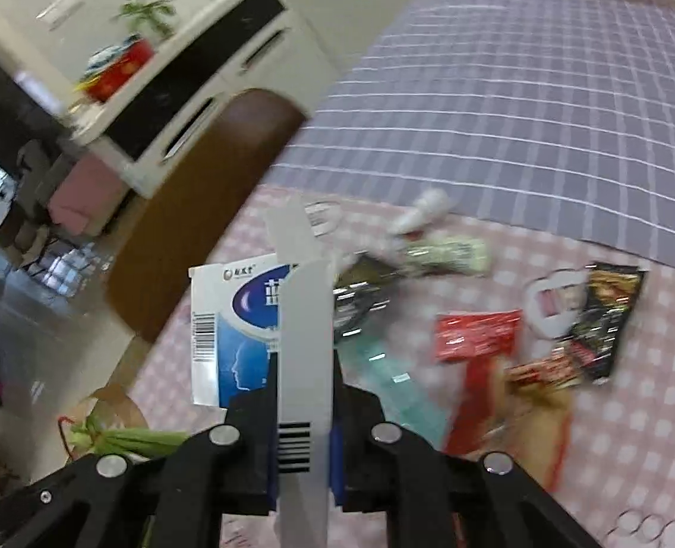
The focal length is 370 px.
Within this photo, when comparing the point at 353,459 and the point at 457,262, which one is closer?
the point at 353,459

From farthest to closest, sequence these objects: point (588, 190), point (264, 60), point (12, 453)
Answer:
1. point (12, 453)
2. point (264, 60)
3. point (588, 190)

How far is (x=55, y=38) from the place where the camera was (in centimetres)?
80.0

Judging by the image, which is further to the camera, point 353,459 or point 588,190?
point 588,190

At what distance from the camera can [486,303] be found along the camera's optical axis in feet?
0.926

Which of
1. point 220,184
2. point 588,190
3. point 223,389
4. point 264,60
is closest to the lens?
point 223,389

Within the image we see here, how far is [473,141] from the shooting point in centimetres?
37.4

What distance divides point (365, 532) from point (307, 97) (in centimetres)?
151.0

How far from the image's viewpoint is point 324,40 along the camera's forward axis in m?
1.324

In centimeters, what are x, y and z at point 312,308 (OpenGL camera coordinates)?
(-0.6, -0.9, -9.5)

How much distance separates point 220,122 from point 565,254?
1.702 feet

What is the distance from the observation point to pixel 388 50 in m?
0.559

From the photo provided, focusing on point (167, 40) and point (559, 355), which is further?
point (167, 40)

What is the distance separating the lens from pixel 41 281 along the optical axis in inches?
111.31

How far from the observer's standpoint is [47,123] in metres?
3.295

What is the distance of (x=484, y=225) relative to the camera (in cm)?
31.9

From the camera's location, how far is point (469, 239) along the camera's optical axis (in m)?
0.316

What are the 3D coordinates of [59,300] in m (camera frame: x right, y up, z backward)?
(-2.307, -0.231, -2.399)

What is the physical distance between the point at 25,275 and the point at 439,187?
16.690ft

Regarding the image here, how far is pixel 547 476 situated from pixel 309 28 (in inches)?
63.96

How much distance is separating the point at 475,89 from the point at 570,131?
149 mm

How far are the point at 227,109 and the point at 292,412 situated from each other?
0.569 m

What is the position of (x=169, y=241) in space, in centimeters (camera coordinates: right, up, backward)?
(-23.9, 4.7, -48.2)
